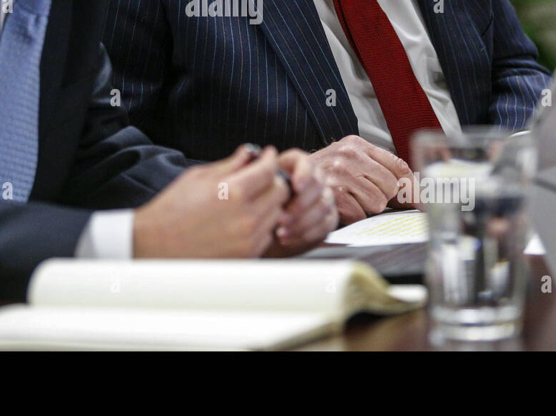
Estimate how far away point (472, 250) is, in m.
2.31
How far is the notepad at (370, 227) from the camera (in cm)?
267.7
